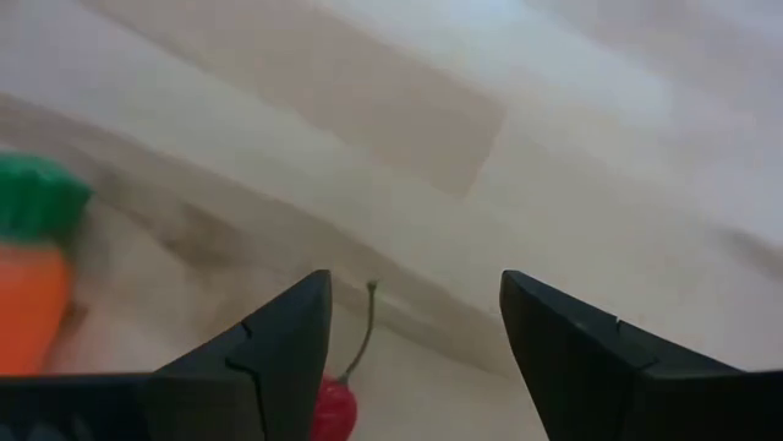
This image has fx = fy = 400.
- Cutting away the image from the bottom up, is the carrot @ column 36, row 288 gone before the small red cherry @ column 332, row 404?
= no
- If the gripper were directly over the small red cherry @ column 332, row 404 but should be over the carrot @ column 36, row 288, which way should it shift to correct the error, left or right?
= left
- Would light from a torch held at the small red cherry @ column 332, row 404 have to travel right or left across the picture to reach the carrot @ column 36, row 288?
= left
